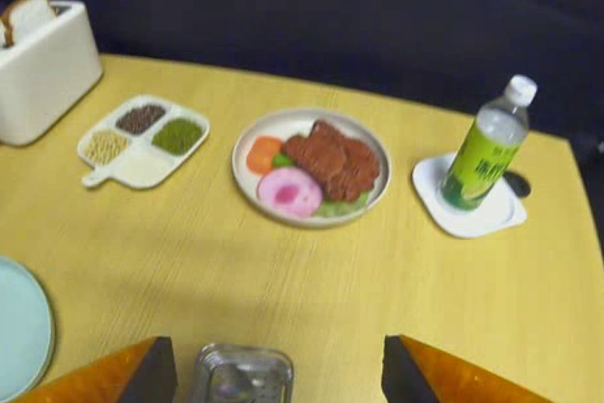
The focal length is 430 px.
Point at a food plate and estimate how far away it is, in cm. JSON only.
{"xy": [291, 197], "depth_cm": 50.4}
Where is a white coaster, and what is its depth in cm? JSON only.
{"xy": [500, 214], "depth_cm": 48.6}
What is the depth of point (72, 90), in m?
0.615
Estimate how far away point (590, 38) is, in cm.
53.1
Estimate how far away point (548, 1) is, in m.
0.504
